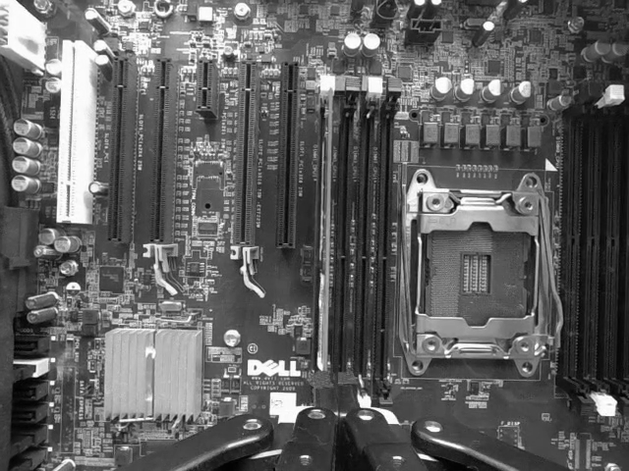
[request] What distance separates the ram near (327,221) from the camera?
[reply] About 0.189 m.
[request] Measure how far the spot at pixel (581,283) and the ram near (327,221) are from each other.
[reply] About 0.133 m.
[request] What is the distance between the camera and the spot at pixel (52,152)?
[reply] About 0.192 m.
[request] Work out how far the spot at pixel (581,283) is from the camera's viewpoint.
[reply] About 0.194 m.
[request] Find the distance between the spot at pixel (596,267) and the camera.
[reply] About 0.194 m.
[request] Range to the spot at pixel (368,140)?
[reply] About 0.192 m.
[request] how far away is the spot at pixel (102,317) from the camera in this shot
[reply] About 0.192 m.
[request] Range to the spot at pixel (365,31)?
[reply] About 0.195 m.
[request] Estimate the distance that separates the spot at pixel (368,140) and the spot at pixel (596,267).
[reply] About 0.132 m.
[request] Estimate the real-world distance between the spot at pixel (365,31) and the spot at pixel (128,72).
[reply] About 0.119 m.
